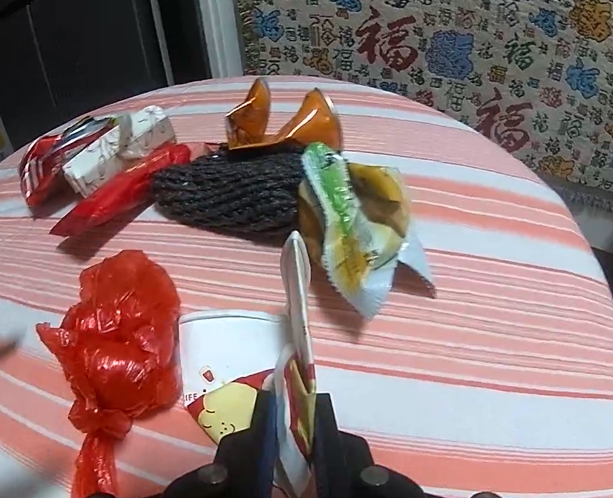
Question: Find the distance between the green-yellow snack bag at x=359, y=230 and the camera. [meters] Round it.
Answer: 0.16 m

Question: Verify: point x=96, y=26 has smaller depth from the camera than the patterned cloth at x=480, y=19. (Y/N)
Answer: N

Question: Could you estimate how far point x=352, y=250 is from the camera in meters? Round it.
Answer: 0.16 m

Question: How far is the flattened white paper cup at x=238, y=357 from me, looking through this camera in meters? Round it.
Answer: 0.15 m

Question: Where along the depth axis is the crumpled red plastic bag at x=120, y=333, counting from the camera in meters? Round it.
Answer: 0.13 m

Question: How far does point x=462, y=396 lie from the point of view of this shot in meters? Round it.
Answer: 0.14 m

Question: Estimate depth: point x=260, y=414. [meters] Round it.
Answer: 0.10 m

